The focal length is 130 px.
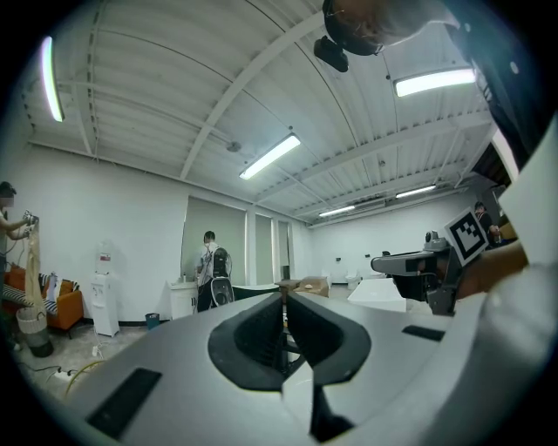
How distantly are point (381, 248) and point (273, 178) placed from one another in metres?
4.063

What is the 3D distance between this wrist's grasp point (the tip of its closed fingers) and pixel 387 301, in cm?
178.4

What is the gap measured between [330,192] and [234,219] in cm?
263.3

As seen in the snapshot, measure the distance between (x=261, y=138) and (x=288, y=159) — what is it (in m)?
0.653

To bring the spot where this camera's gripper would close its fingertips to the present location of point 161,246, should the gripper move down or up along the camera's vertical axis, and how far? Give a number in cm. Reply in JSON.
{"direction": "down", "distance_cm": 35.2}

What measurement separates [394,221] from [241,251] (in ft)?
15.797

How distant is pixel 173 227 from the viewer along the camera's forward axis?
79.75 inches

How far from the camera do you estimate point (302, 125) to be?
4.916ft

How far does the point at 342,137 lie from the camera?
65.47 inches

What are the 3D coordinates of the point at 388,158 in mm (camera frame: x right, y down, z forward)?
(2111, -1277, 2004)

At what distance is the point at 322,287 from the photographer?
2698 millimetres

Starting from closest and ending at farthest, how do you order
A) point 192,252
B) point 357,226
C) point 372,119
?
point 372,119 < point 192,252 < point 357,226

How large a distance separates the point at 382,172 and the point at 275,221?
10.515 feet

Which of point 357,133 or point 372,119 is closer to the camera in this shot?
point 372,119

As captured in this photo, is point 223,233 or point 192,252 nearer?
point 192,252

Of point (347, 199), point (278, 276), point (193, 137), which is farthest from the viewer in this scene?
point (278, 276)

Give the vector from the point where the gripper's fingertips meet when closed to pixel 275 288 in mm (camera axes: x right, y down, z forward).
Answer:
(-124, 1437, 2705)

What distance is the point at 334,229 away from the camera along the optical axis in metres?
4.747

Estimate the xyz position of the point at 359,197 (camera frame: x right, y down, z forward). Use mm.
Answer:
(2112, -710, 3193)

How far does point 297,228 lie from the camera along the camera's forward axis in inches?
189.57

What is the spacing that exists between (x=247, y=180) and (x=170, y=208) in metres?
1.650

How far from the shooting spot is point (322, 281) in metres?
2.820

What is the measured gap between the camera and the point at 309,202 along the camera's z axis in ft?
12.979

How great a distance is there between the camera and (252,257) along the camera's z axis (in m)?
3.209

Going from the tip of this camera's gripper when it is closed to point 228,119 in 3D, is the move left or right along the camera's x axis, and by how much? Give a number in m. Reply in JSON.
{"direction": "left", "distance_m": 0.669}

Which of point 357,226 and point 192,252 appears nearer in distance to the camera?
point 192,252

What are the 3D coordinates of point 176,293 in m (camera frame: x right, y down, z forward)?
(-1.533, 1.037, 1.491)
